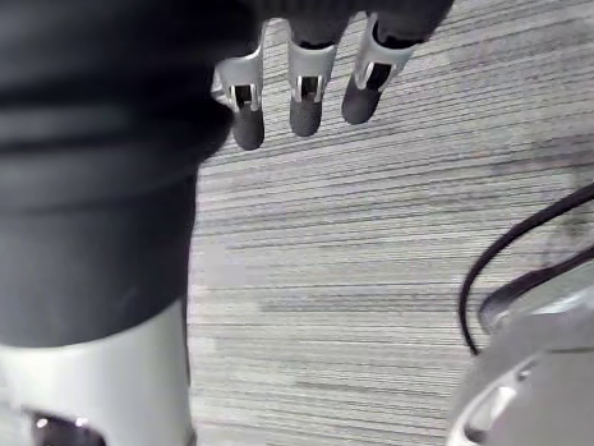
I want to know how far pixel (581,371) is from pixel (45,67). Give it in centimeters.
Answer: About 22.5 centimeters
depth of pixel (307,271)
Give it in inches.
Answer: About 25.0 inches
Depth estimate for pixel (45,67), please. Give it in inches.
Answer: About 1.6 inches
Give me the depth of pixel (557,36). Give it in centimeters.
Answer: About 53.0 centimeters
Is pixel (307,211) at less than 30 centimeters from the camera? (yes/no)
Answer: No
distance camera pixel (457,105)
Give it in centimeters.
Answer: About 56.2 centimeters
